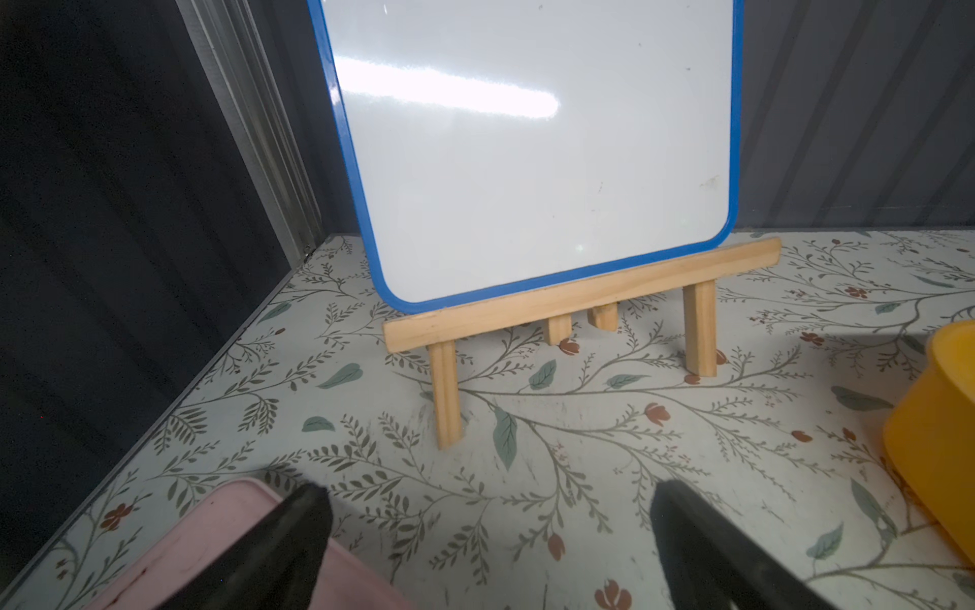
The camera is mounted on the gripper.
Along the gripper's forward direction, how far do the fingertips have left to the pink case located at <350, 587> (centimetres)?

Approx. 1.0 centimeters.

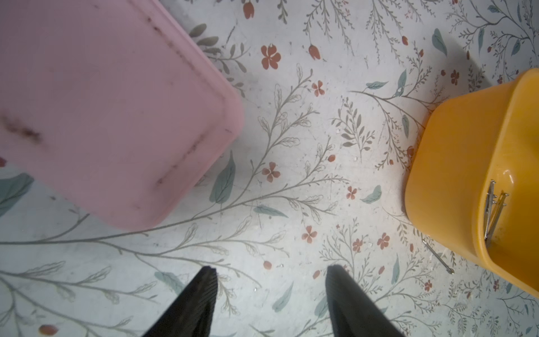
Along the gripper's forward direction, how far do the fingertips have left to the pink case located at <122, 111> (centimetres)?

Approx. 2.4 centimeters.

